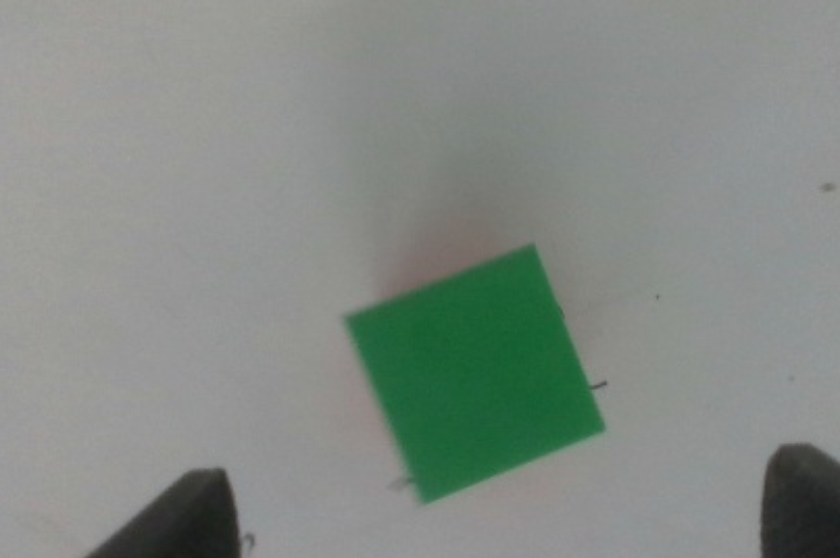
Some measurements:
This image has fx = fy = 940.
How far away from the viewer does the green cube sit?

207 mm

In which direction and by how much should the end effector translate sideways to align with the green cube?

Left by 7 mm

